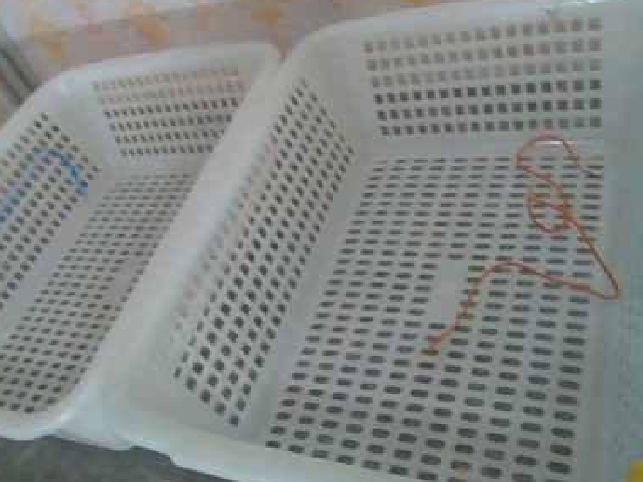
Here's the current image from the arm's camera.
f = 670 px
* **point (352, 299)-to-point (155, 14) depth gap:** 20.2 cm
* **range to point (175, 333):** 36.8 cm
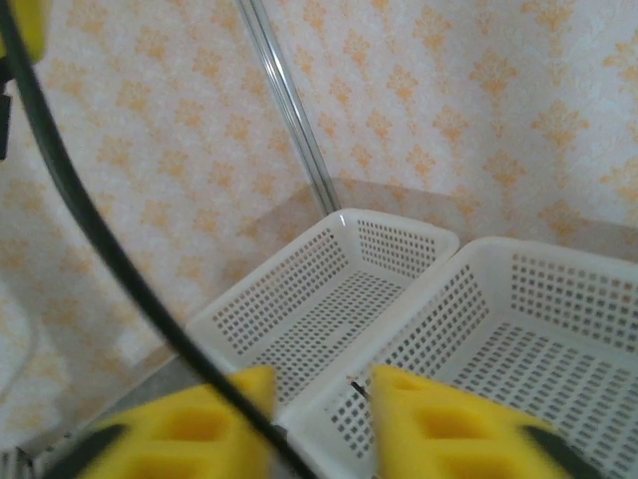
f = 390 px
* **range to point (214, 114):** 71.7 cm
